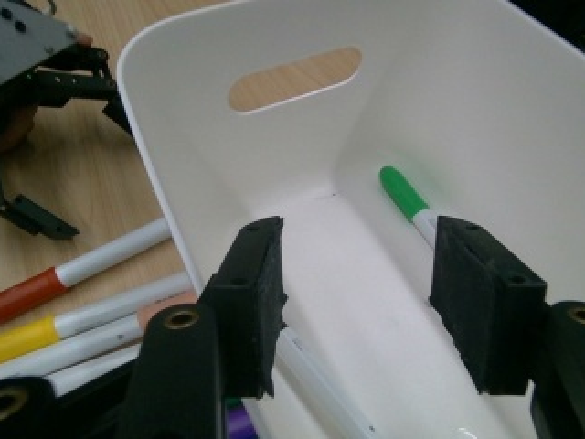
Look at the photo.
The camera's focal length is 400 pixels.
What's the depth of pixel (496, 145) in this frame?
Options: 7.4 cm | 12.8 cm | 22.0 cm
22.0 cm

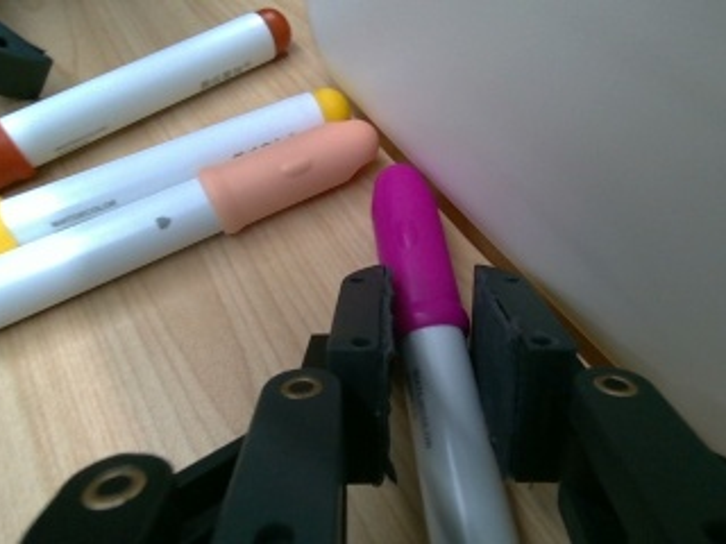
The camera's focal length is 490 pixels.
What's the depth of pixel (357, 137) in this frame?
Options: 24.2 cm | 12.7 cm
12.7 cm

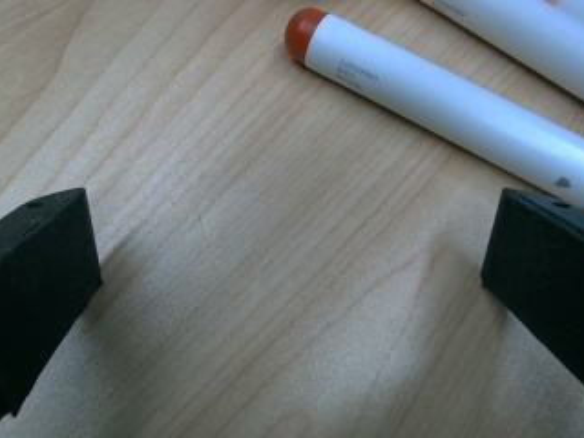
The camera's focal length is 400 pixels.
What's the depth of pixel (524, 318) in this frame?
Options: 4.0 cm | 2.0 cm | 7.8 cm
7.8 cm

